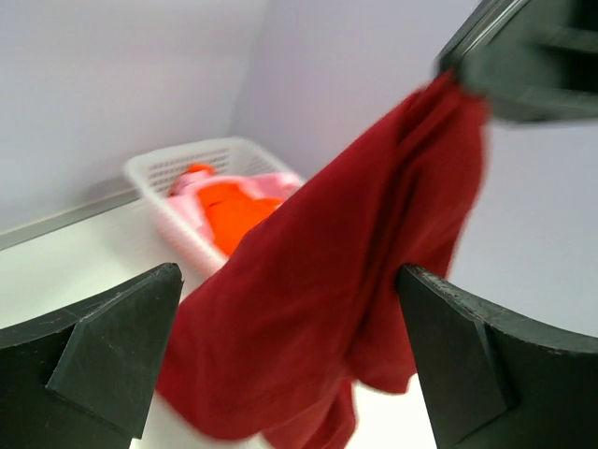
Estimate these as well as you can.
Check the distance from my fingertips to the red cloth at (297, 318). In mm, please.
21 millimetres
